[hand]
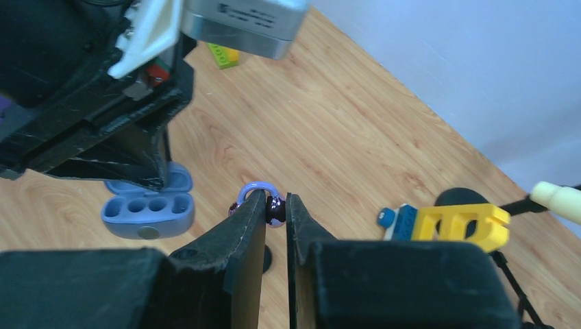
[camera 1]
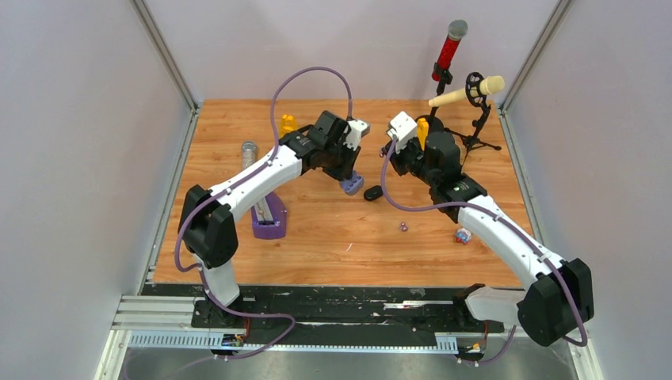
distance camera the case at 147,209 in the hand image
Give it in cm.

approx. 20.7 cm

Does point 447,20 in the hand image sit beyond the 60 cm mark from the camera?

no

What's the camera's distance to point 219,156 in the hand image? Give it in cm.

approx. 40.5 cm

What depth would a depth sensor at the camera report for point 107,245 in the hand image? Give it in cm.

approx. 33.1 cm

